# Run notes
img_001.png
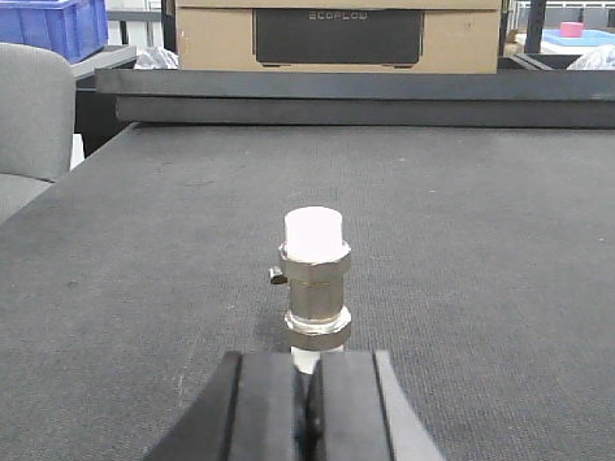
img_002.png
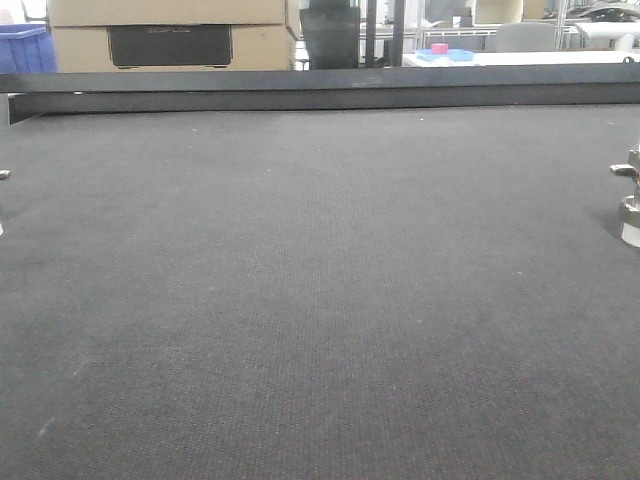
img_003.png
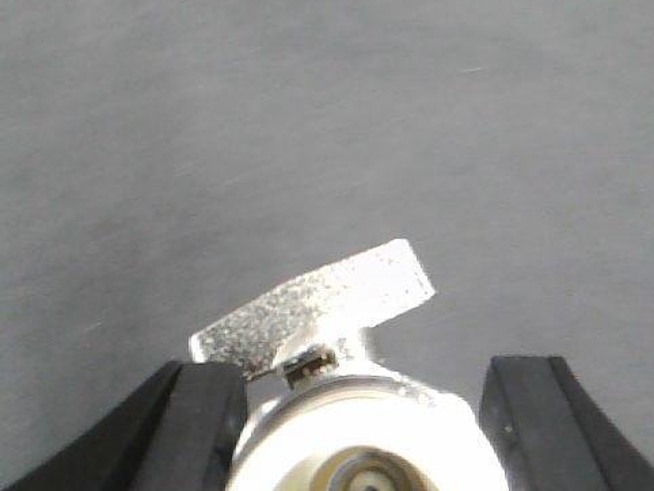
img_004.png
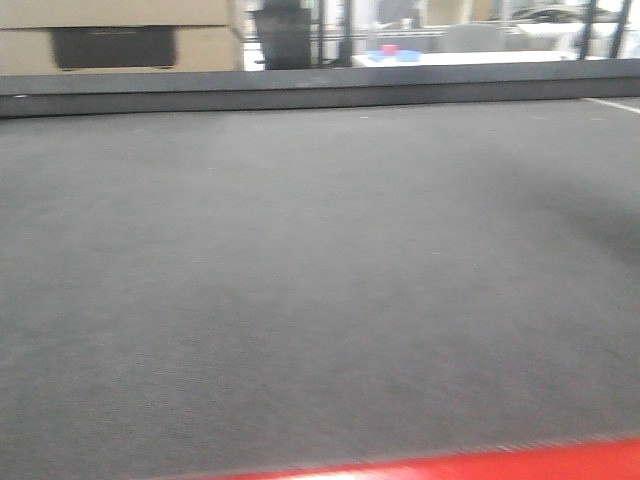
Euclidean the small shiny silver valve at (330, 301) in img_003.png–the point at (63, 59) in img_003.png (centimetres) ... 46.7
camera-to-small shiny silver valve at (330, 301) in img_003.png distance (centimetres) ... 15.3
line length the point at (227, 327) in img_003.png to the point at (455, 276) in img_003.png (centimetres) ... 31.5
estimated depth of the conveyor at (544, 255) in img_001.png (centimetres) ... 52.3
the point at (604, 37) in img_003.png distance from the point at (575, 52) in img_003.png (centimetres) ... 2.8
